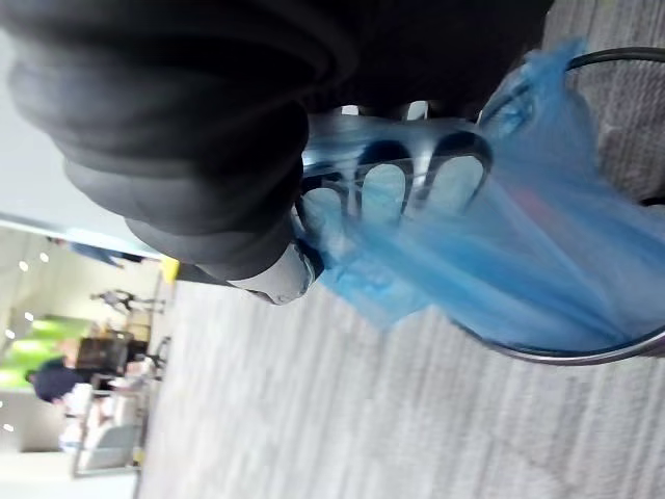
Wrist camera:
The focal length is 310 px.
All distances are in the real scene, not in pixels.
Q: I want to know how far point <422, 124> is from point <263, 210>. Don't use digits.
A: five centimetres
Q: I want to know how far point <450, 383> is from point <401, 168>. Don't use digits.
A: fifty-eight centimetres
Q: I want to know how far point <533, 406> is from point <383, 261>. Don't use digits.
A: forty-seven centimetres
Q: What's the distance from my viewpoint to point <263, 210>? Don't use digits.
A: seven centimetres
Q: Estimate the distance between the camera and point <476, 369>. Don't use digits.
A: fifty-three centimetres
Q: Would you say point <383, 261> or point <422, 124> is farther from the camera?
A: point <383, 261>
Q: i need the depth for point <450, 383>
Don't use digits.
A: fifty-eight centimetres
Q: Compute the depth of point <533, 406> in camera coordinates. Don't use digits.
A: forty-five centimetres
